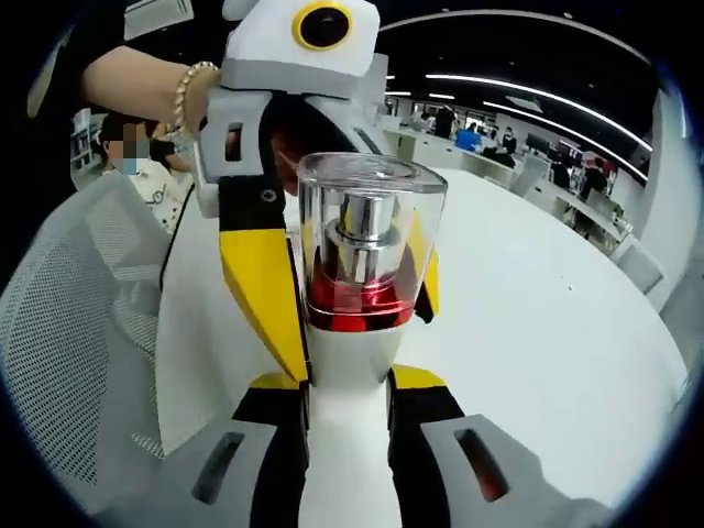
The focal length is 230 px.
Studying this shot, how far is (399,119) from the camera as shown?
3126mm

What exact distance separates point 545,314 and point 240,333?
0.39m

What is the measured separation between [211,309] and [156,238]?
20.9cm

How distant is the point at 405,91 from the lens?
4.39 meters

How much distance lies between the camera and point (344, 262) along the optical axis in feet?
0.20

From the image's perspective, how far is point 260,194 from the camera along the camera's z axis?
0.255 feet

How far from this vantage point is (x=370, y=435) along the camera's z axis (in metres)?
0.14

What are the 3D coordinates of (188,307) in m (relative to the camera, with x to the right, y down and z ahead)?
(-0.181, 0.048, 0.217)

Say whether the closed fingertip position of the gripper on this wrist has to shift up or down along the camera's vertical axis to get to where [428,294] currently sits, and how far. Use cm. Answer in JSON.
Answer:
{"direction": "up", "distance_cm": 4.3}

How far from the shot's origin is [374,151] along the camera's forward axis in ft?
0.37

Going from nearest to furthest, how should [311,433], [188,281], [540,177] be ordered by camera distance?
1. [311,433]
2. [188,281]
3. [540,177]

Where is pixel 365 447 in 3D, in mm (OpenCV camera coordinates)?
(12, 130, 129)

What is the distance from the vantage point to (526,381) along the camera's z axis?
163 millimetres

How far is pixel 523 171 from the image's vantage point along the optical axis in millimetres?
1624

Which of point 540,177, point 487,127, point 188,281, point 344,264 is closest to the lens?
point 344,264

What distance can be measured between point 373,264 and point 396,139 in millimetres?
3889

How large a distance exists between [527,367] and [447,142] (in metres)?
3.21

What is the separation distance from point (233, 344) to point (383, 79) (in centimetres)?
531.6

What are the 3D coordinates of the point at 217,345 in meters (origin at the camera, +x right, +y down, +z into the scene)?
(-0.123, 0.076, 0.186)

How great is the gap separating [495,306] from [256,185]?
0.963 feet

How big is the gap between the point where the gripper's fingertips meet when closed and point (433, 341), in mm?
112

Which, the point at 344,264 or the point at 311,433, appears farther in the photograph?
the point at 311,433

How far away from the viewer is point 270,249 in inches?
3.00

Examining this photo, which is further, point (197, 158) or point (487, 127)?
point (487, 127)

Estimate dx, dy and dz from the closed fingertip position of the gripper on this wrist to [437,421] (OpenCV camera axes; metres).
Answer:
(0.017, -0.005, -0.069)

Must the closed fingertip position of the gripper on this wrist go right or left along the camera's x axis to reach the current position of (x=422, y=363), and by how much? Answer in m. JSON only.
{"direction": "right", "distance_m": 0.056}

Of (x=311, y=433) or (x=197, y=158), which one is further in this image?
(x=311, y=433)
